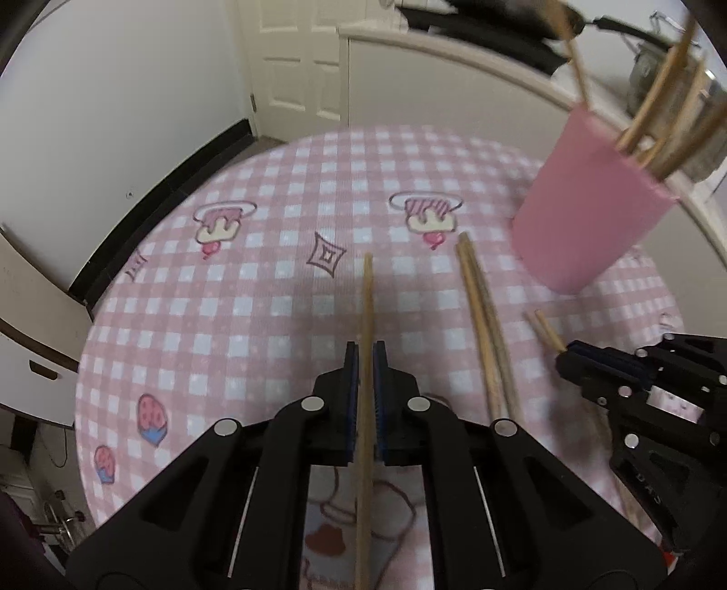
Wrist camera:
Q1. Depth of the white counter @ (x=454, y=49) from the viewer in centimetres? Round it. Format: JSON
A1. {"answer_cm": 27}

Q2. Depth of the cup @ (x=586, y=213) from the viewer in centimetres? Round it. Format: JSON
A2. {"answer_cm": 11}

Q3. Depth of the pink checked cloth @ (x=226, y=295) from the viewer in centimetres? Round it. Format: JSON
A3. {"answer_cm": 16}

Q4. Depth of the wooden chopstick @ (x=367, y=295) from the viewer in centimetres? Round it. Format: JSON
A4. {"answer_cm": 16}

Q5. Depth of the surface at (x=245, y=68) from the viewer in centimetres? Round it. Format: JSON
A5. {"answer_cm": 101}

